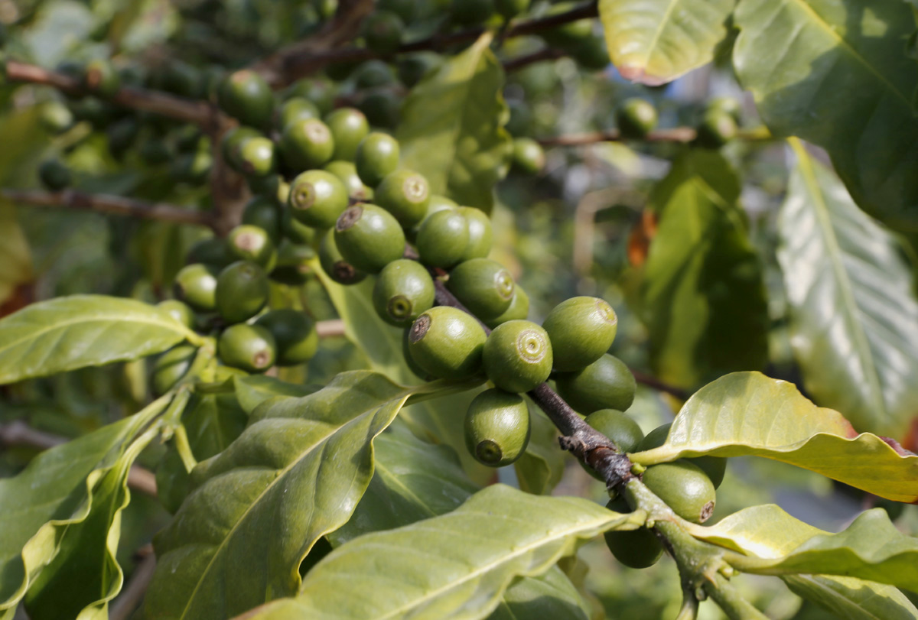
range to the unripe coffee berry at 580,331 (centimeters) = 14.1
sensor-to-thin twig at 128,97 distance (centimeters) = 24.5
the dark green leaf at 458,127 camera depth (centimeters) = 21.3
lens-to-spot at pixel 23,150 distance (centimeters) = 28.8
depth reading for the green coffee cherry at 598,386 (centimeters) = 14.3
